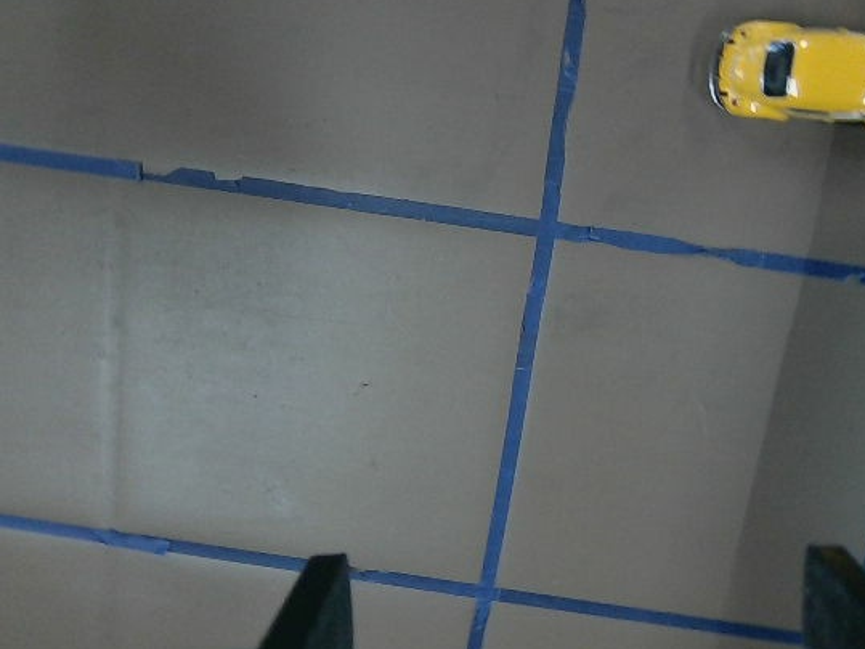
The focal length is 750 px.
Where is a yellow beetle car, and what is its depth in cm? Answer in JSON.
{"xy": [775, 69], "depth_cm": 37.5}
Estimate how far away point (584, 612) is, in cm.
48.4
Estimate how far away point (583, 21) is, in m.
0.397
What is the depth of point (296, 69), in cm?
40.6
